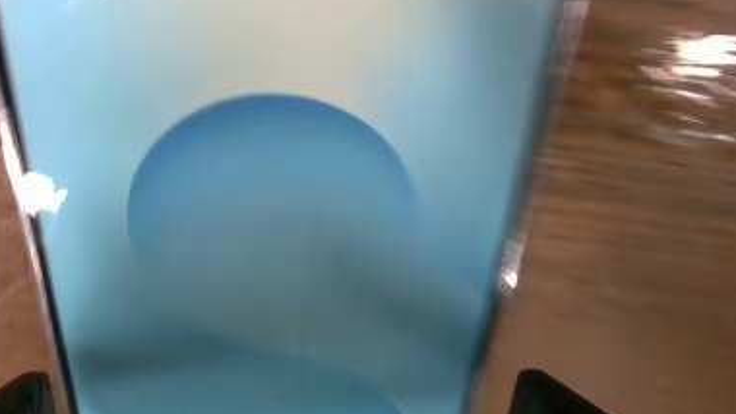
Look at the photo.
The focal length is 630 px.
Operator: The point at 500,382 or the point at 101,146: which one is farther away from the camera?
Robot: The point at 500,382.
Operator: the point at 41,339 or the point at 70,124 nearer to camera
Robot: Should be the point at 70,124.
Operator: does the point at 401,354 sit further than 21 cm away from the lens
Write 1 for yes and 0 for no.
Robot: 0
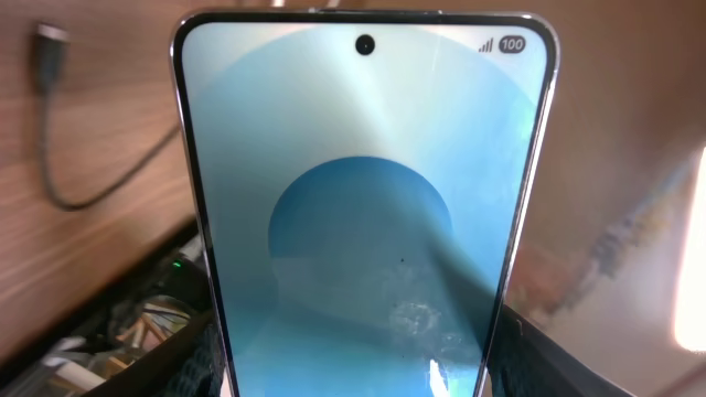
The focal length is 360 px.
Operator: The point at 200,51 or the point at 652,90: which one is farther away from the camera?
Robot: The point at 652,90.
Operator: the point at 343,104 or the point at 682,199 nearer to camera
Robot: Should be the point at 343,104.
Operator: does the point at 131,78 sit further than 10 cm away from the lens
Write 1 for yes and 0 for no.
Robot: 1
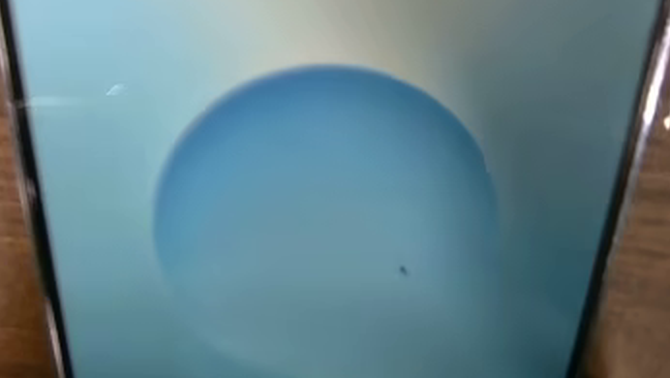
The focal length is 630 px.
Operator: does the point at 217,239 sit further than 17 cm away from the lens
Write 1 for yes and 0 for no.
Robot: 0
